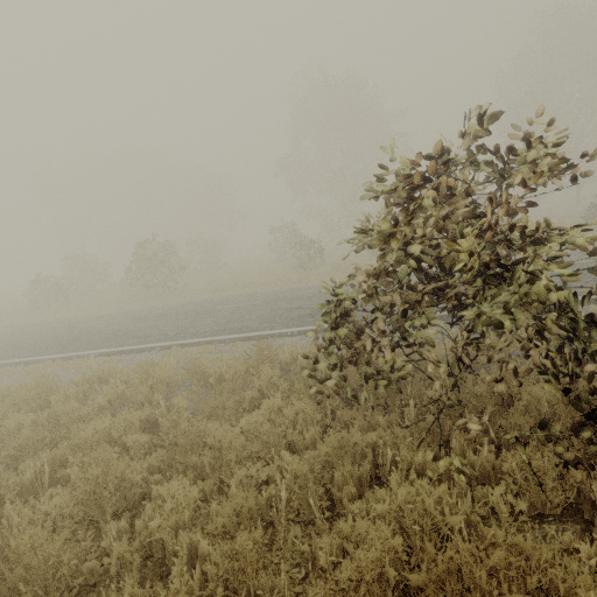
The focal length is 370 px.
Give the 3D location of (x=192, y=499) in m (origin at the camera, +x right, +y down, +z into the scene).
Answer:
(-1.03, 1.96, 3.82)

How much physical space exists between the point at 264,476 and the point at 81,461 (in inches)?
110

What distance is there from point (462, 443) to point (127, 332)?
11074 mm

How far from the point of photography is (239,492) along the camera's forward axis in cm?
393

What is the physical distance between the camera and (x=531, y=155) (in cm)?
360

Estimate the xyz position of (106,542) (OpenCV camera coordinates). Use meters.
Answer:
(-1.92, 2.43, 3.94)

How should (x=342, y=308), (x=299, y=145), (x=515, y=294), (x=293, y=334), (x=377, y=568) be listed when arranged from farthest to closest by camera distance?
(x=299, y=145) > (x=293, y=334) > (x=342, y=308) > (x=515, y=294) > (x=377, y=568)

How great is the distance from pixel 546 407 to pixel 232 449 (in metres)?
3.48

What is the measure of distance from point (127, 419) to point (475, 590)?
5.00 m

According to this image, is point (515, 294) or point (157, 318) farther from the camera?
point (157, 318)

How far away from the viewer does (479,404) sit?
4.46m

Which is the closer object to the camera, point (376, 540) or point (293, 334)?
point (376, 540)

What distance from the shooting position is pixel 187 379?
7.94 metres

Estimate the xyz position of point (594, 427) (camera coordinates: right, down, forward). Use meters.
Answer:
(2.76, 1.19, 3.53)

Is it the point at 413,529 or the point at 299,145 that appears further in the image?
the point at 299,145

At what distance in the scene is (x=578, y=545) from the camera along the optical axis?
2928 mm

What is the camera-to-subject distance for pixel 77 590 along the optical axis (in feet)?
11.9

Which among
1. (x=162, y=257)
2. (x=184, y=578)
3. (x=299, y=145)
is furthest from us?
(x=299, y=145)
